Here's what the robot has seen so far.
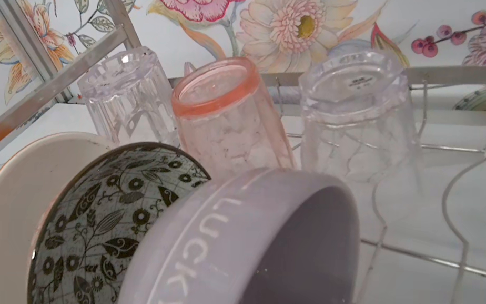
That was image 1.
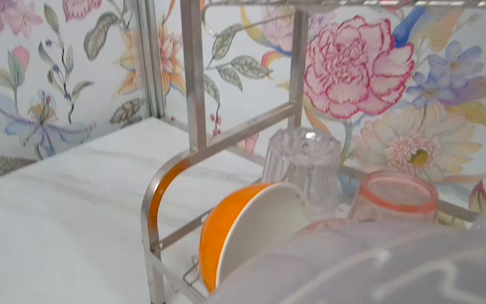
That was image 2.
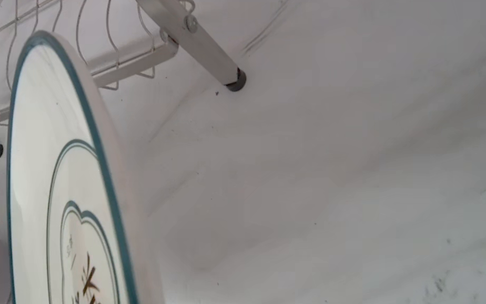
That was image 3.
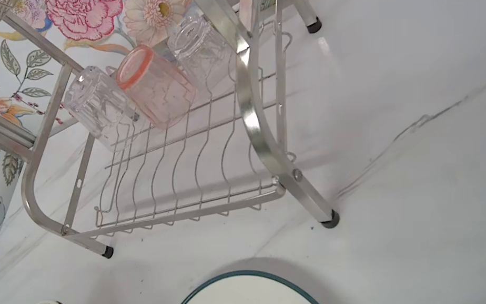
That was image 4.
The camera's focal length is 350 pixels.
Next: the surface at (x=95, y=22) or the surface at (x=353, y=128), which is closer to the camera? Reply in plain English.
Of the surface at (x=95, y=22) and the surface at (x=353, y=128), the lower depth value goes to the surface at (x=353, y=128).
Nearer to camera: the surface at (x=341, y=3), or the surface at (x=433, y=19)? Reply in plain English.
Of the surface at (x=341, y=3) and the surface at (x=433, y=19), nearest the camera position is the surface at (x=433, y=19).
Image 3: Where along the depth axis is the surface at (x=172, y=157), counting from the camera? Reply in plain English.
Along the camera's viewing axis, the surface at (x=172, y=157) is 28 cm out.
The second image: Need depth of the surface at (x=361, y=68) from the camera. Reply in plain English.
From the lens, the surface at (x=361, y=68) is about 53 cm away.
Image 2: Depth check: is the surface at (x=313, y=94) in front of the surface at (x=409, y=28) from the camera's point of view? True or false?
false
